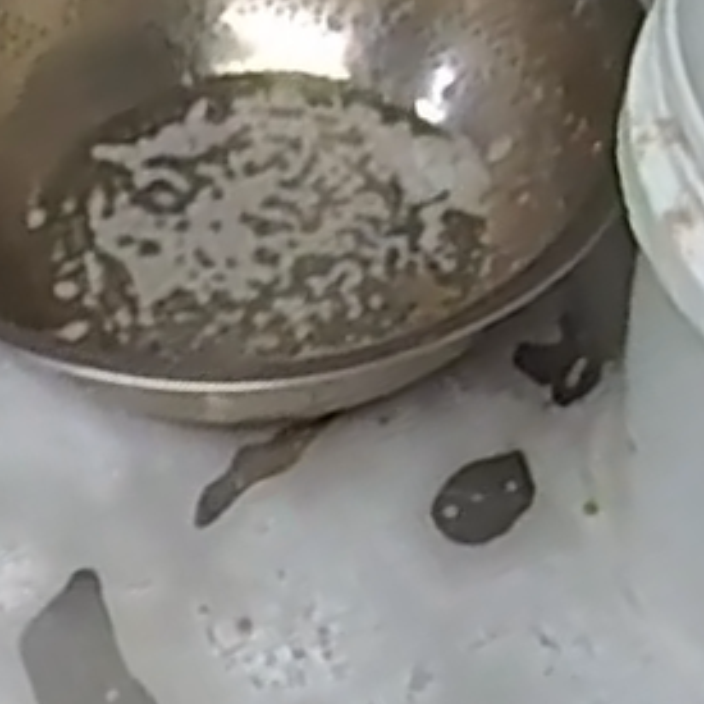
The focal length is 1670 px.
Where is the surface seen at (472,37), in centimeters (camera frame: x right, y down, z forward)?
(4.6, -12.0, 63.9)

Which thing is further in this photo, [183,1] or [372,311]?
[183,1]

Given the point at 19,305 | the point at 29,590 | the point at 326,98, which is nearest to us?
the point at 29,590

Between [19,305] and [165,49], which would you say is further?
[165,49]

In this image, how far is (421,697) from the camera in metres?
0.517

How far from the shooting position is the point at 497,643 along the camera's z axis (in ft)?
1.742

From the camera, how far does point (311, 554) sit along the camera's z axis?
1.803ft

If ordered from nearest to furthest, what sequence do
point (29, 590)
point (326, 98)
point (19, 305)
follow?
1. point (29, 590)
2. point (19, 305)
3. point (326, 98)

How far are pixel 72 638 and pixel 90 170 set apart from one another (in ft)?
0.643

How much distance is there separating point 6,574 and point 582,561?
7.40 inches

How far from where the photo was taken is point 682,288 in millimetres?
403

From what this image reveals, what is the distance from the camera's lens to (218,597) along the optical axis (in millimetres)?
542

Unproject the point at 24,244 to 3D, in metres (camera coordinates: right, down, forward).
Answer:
(-0.119, -0.039, 0.621)

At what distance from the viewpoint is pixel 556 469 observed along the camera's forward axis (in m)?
0.567

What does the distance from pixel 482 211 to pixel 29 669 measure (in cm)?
23.5

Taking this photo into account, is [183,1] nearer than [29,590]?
No

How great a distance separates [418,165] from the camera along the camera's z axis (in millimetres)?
647

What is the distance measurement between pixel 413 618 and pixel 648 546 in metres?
0.079

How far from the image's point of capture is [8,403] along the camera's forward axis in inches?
23.15

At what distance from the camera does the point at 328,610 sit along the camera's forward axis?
53.6cm

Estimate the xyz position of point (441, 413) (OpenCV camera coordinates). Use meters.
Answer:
(0.032, 0.022, 0.585)

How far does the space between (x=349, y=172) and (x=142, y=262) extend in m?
0.088

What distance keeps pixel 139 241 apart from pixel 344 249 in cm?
7.6
